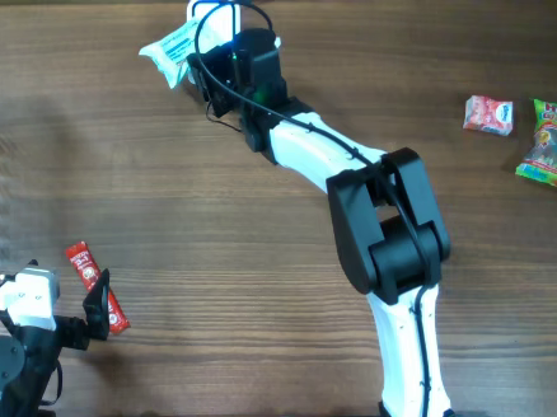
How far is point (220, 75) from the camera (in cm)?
84.6
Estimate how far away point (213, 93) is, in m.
0.87
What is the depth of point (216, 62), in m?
0.85
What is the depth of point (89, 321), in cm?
70.8
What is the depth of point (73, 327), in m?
0.68
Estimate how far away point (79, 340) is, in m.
0.71
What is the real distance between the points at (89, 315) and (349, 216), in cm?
33.9
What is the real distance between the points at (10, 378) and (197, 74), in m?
0.51
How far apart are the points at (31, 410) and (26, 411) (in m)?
0.007
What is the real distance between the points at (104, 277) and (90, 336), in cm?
7.7
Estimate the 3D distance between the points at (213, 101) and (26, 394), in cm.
50.1
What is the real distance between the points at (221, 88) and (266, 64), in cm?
11.9
